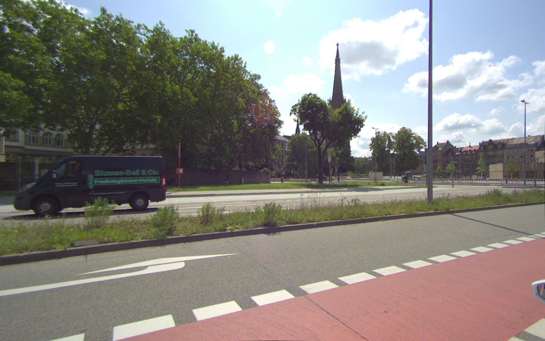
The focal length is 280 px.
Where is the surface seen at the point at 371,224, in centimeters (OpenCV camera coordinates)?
(269, 140, 778)

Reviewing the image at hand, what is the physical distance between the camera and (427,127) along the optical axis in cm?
1210

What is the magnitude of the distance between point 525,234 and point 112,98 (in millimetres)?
33208

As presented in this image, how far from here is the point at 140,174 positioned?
1141 cm

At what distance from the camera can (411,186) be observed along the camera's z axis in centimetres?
3011

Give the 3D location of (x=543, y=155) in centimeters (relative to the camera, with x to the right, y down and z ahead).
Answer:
(6039, -379, 6278)

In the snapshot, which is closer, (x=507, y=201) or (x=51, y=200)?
(x=51, y=200)

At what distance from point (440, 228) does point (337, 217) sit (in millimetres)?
2706

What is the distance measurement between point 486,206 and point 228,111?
27.3 m

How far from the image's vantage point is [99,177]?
1063 centimetres

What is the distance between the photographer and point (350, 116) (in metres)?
33.4

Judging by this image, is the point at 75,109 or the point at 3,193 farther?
the point at 75,109

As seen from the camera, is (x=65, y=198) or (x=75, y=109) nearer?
(x=65, y=198)

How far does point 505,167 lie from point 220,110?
194ft

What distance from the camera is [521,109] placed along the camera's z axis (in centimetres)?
4273

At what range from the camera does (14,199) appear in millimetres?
14577

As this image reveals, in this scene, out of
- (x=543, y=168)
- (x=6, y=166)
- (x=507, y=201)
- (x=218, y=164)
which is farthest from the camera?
(x=543, y=168)

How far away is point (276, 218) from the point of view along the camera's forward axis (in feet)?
25.6

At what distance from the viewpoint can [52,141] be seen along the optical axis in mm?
56659

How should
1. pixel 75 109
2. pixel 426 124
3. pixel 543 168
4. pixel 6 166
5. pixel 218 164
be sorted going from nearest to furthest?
1. pixel 426 124
2. pixel 6 166
3. pixel 75 109
4. pixel 218 164
5. pixel 543 168

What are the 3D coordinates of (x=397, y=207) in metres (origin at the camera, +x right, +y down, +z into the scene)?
(4.37, 1.17, 9.92)

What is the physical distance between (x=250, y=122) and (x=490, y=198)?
121ft

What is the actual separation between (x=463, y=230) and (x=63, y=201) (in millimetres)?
12895
